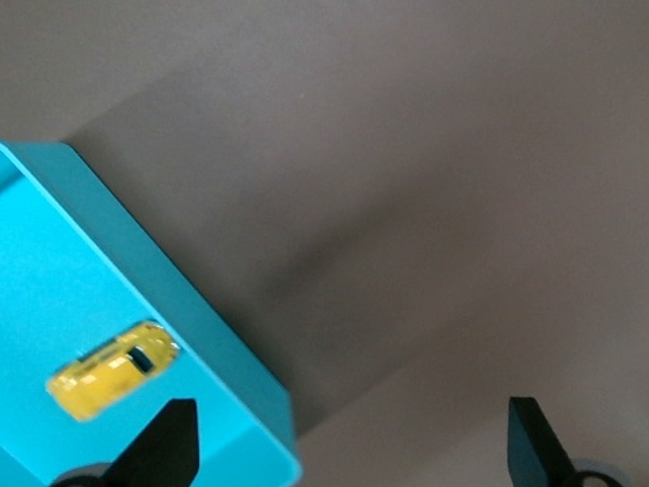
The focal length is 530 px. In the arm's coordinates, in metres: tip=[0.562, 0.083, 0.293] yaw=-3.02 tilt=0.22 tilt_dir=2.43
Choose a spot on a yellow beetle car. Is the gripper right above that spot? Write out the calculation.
Yellow beetle car: pixel (105, 375)
Going straight down, the gripper lands at: (324, 195)
Error right in the image ≈ -0.189 m
Error up in the image ≈ -0.134 m
Image right, in the arm's axes = (cos(yaw), sin(yaw)) = (cos(-3.02), sin(-3.02)) = (-0.993, -0.121)
Image up, in the arm's axes = (-sin(yaw), cos(yaw)) = (0.121, -0.993)
Move = error right × image right + error up × image up = -0.189 × (-0.993, -0.121) + (-0.134) × (0.121, -0.993) = (0.171, 0.156) m
New position = tip + move = (0.562, 0.083) + (0.171, 0.156) = (0.733, 0.239) m
Length of the move = √(0.171² + 0.156²) = 0.231 m
Lined up (within 0.02 m)? 0.231 ≥ 0.02, so no
